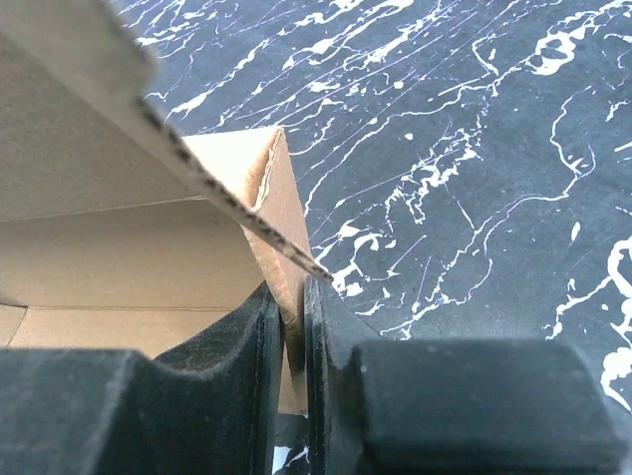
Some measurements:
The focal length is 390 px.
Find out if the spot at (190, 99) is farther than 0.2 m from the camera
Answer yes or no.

Yes.

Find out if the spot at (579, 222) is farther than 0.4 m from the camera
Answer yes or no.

No.

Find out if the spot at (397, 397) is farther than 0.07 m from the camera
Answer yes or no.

No.

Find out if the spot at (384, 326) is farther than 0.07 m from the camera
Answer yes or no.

Yes.

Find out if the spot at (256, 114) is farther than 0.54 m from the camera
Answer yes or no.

No.

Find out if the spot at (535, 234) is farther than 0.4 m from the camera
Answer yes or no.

No.

